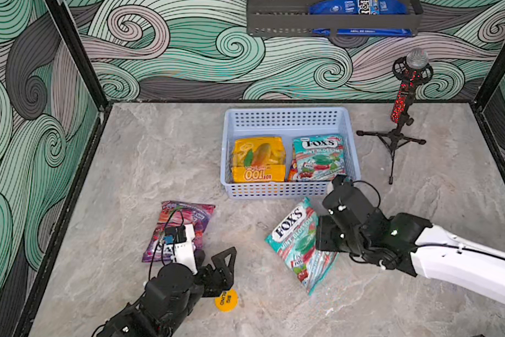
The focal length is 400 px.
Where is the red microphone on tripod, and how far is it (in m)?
(415, 69), 0.962 m
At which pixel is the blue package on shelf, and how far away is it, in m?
(388, 5), 0.939 m
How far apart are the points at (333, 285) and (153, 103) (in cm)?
75.8
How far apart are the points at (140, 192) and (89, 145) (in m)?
0.282
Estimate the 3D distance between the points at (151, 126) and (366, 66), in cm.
66.0
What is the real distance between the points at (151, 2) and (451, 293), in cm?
99.1
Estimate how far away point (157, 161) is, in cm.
109.9
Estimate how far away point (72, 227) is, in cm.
96.4
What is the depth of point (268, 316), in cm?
83.2
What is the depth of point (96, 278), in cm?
88.5
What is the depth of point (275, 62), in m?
1.166
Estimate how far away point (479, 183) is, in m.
1.047
